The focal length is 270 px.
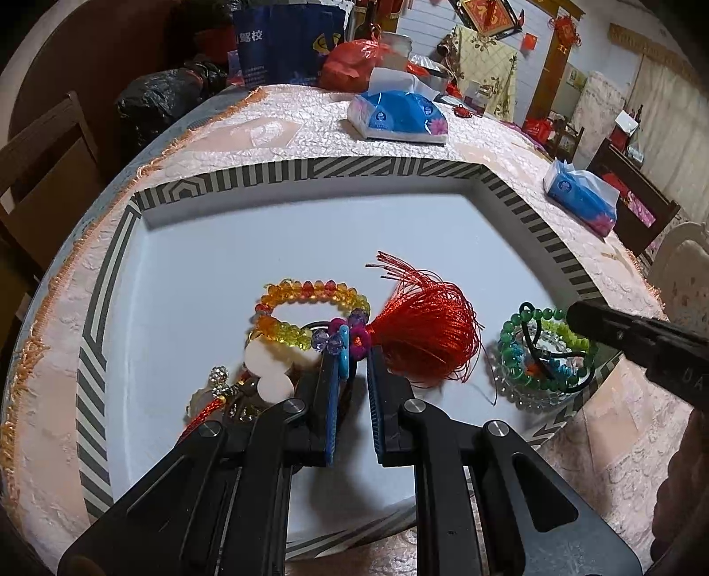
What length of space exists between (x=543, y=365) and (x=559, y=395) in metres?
0.03

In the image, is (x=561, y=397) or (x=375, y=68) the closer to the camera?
(x=561, y=397)

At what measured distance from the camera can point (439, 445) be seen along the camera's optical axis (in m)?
0.06

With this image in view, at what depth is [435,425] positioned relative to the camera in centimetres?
6.9

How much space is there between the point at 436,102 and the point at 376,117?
0.44 m

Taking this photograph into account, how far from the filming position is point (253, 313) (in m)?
0.15

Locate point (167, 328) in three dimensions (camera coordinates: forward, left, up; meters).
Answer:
(0.132, 0.106, -0.022)

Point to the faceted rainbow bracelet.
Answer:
[309, 310]

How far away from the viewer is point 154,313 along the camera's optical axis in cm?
13.6

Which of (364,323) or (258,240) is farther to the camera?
(258,240)

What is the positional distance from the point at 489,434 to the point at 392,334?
75mm

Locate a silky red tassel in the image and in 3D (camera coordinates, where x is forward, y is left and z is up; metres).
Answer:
(425, 332), at (0.129, -0.036, -0.021)

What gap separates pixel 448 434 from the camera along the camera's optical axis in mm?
65

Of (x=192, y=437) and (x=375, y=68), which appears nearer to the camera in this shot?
(x=192, y=437)

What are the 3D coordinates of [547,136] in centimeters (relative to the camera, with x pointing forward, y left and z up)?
(213.2, -224.9, 175.7)

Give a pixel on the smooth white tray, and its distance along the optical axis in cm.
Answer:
(212, 247), 17.2 cm

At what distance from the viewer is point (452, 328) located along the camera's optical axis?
12.9 centimetres

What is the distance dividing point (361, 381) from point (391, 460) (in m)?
0.07

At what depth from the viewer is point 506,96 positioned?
1.97m

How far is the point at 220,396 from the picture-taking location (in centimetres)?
10.5
